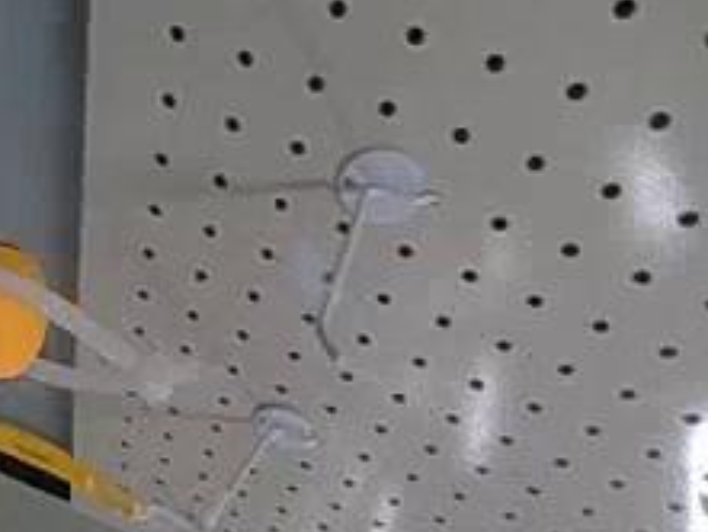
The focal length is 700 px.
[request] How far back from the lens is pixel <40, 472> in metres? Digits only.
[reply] 0.528
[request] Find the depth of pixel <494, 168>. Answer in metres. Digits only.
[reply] 0.277
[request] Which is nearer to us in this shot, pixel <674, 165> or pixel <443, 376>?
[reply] pixel <674, 165>
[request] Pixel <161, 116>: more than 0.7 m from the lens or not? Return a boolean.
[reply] False
